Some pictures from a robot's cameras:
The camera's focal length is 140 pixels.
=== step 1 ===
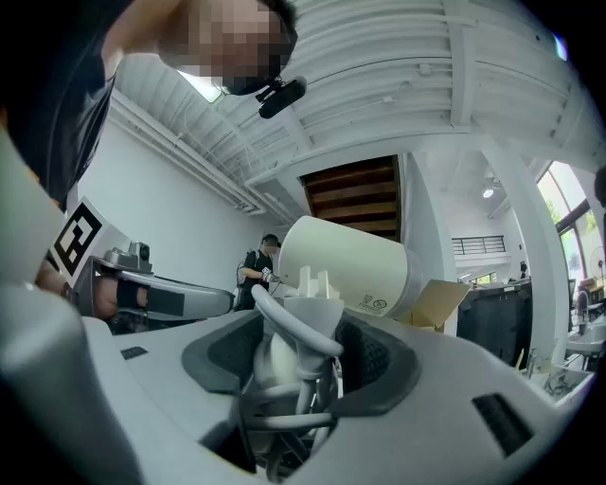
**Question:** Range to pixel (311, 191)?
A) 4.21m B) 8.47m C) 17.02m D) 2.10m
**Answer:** D

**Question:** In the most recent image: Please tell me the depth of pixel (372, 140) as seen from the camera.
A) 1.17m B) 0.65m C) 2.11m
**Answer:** A

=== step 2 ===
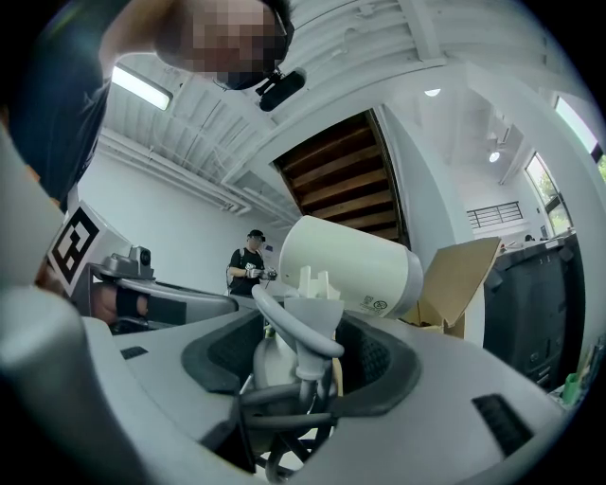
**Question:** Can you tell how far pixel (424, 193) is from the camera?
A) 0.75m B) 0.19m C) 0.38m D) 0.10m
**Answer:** A

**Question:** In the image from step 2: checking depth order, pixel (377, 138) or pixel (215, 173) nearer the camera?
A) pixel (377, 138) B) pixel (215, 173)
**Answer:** A

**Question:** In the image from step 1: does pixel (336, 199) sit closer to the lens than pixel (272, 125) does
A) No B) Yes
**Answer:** A

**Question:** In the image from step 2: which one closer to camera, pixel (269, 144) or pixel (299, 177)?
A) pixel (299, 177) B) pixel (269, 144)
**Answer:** B

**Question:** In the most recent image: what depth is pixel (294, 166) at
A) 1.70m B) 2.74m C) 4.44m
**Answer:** A

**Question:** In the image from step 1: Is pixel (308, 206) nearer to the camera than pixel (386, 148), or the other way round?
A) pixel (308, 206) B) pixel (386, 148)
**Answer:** B

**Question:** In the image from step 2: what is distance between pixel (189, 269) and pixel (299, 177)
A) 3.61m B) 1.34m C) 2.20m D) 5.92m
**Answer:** C

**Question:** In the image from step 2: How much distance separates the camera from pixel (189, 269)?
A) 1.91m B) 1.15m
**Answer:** A

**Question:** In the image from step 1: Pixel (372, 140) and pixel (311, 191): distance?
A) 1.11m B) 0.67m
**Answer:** A

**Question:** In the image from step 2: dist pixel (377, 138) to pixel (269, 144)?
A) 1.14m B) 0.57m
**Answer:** A

